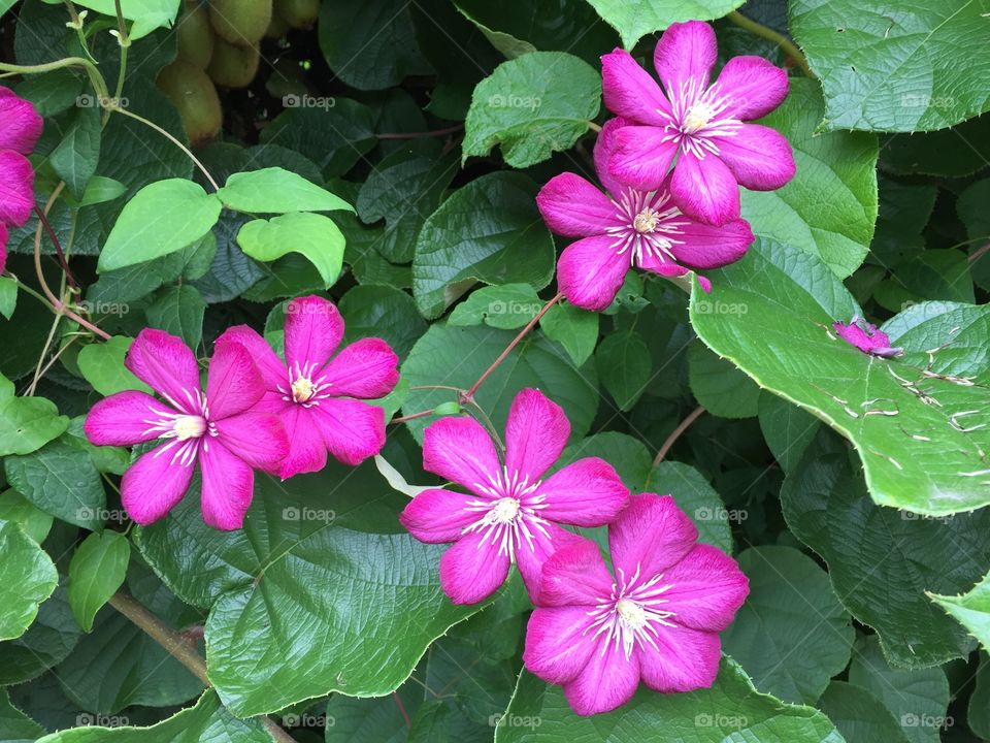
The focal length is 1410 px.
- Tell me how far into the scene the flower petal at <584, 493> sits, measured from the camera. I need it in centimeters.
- Estimated at 69.4 cm.
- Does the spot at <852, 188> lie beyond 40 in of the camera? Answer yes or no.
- No.
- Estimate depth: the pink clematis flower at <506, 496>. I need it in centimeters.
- It's roughly 70.5 cm from the lens.
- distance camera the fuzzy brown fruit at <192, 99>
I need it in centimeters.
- Roughly 88.4 cm from the viewpoint.
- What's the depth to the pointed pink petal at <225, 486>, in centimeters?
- Depth: 69.0 cm.
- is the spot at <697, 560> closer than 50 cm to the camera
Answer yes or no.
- No.
